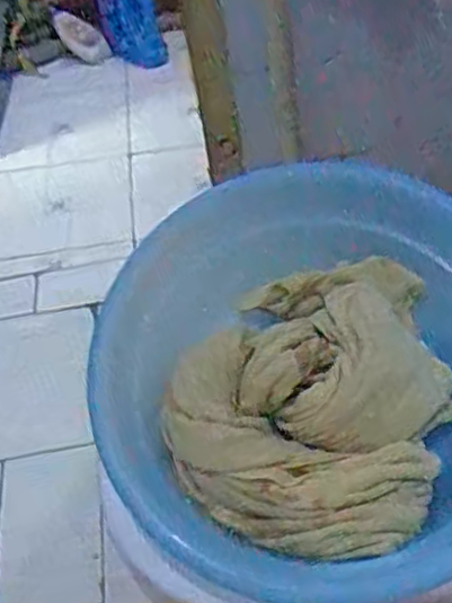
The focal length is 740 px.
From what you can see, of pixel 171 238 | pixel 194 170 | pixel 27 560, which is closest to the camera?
pixel 194 170

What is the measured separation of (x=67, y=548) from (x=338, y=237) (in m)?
0.610

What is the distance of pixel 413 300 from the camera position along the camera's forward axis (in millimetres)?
660

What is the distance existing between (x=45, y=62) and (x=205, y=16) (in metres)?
0.085

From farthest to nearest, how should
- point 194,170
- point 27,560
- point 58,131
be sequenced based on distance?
1. point 27,560
2. point 194,170
3. point 58,131

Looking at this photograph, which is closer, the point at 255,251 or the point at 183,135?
the point at 183,135

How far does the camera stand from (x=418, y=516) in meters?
0.564

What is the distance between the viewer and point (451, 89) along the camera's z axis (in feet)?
1.862

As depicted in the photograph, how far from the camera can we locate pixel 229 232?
0.621 meters

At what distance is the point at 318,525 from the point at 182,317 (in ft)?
0.755

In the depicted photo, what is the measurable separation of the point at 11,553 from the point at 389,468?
26.17 inches

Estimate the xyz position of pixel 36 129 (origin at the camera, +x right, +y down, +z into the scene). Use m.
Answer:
(-0.112, -0.102, 0.488)

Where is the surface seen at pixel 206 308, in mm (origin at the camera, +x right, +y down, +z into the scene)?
(-16, 8, 680)

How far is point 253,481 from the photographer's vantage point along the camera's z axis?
581mm

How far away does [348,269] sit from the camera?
26.09 inches

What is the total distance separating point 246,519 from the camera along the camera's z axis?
0.584 metres

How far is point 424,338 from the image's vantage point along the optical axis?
0.652 metres

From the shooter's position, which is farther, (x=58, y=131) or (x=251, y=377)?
(x=251, y=377)

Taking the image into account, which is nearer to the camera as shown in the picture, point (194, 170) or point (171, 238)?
point (194, 170)

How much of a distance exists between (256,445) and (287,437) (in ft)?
0.106

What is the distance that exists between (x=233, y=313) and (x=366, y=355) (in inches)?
5.23

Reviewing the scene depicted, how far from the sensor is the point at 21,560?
3.416 feet

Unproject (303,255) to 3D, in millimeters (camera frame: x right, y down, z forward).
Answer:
(69, -39, 655)
